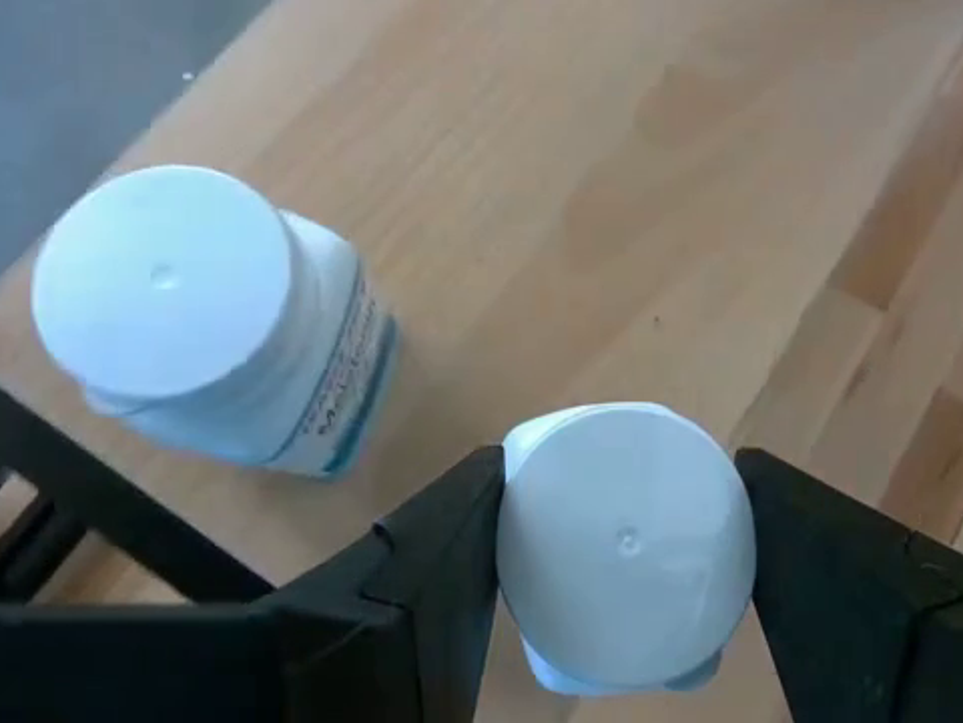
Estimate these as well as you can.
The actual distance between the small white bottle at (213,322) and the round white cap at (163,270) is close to 12 millimetres.
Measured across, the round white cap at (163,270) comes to 39 millimetres.
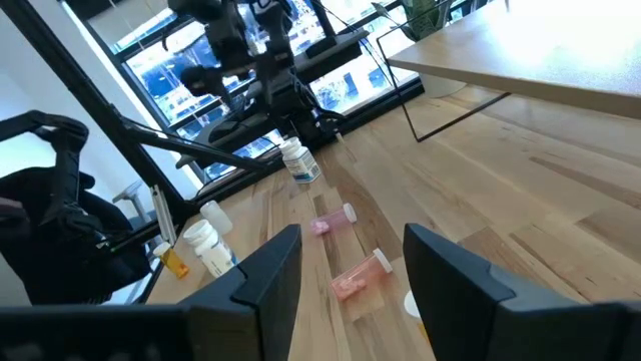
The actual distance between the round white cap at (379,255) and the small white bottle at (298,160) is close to 300 millimetres.
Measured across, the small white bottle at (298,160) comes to 48 millimetres.
